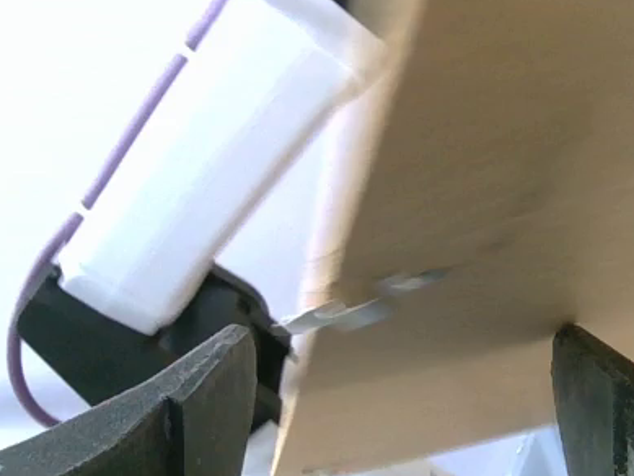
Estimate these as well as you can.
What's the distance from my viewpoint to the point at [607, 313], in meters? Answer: about 0.144 m
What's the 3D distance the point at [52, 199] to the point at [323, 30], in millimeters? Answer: about 505 mm
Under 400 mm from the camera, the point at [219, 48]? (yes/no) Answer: yes
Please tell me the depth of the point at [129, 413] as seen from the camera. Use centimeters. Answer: about 9.8 cm
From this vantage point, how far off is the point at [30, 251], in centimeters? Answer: about 72.3 cm
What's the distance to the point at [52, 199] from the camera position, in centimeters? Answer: about 69.9 cm
